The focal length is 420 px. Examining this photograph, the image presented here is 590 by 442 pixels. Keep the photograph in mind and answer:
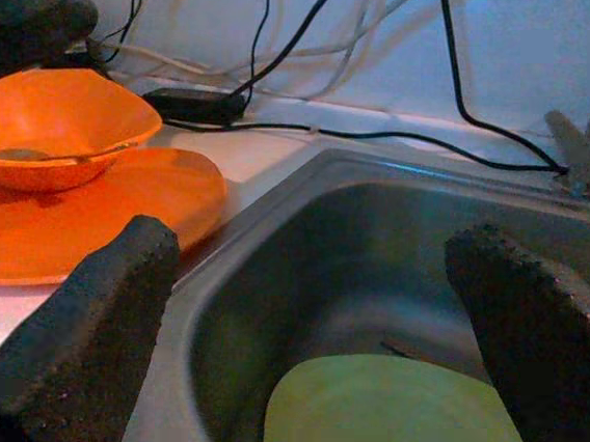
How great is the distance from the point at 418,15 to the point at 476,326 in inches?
17.12

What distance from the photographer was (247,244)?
0.307 meters

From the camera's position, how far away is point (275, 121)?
0.561m

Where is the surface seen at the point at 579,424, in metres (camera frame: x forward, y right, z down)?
(0.066, 0.044, 0.031)

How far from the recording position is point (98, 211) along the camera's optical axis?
324mm

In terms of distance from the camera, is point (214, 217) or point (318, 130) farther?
point (318, 130)

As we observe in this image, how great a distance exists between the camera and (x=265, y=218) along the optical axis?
0.342 m

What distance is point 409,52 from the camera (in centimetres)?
46.3

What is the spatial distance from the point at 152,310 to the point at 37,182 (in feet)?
0.938

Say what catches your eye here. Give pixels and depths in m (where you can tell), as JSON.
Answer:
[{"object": "light green plate", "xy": [392, 411], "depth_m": 0.358}, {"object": "orange bowl", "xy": [54, 125], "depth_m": 0.393}, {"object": "spoon", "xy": [27, 156]}]

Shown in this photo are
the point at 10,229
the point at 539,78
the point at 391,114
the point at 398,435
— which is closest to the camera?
the point at 10,229

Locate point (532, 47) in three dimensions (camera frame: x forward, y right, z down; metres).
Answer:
(0.412, 0.237, -0.174)

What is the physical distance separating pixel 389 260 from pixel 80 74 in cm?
37.6

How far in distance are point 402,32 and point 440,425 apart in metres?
0.393

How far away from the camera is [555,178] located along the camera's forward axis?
0.429m

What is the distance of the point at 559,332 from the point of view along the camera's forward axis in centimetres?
6.9

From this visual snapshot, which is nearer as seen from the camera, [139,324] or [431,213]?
[139,324]

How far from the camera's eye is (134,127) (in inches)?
14.97
